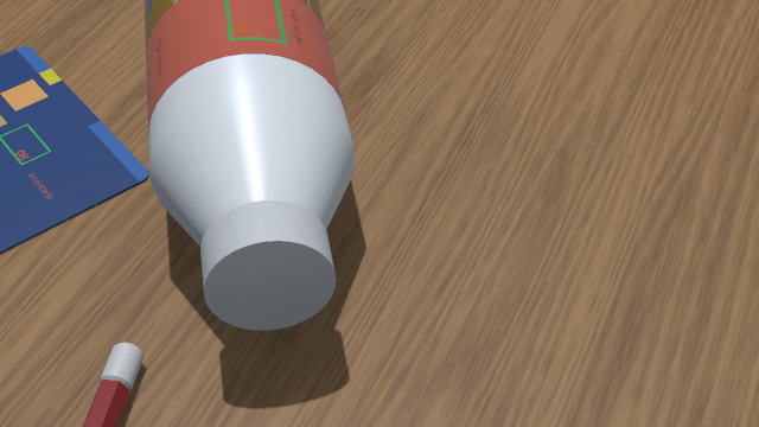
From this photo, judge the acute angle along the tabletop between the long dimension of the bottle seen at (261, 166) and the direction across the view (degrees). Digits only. 80
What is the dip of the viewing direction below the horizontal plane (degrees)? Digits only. 45
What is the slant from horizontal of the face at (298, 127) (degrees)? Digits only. 41
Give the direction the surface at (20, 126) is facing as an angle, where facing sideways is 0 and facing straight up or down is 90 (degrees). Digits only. 90
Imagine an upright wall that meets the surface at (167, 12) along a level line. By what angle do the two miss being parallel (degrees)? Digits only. 49
